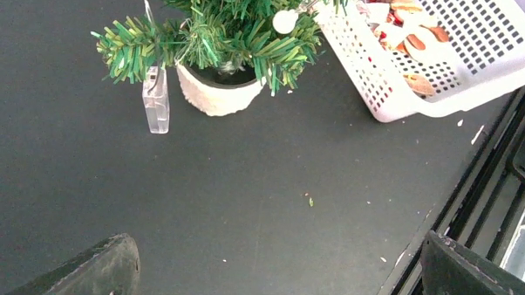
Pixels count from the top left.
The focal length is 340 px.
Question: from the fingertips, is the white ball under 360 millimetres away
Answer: yep

